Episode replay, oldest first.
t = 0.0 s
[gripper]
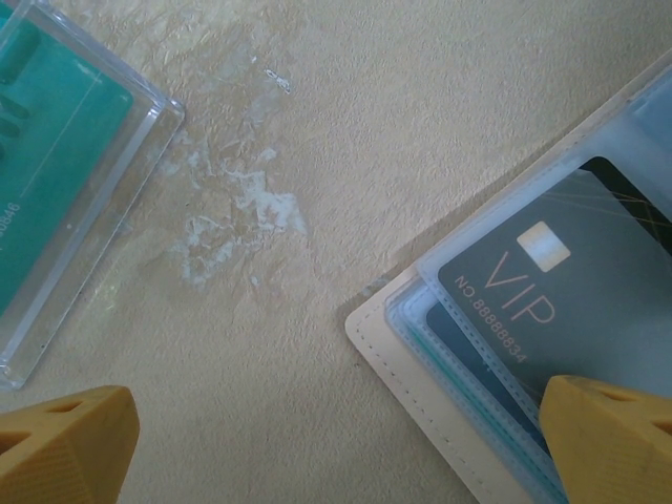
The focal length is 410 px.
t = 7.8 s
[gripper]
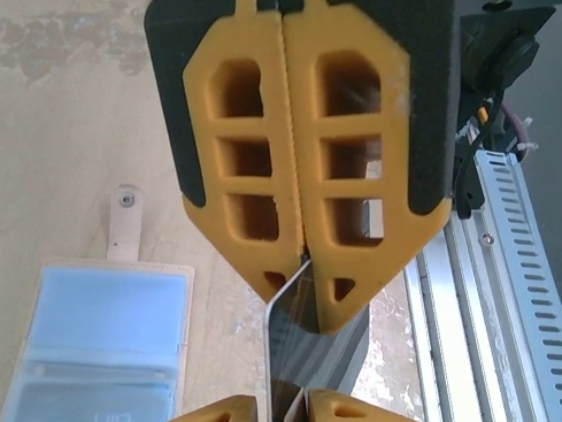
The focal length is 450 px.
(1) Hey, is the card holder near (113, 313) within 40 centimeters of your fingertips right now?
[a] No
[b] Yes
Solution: [b]
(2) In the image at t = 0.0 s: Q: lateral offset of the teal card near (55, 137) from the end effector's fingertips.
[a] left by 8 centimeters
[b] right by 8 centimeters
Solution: [a]
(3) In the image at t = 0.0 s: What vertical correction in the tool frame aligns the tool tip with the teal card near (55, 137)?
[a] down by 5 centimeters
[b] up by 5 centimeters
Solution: [b]
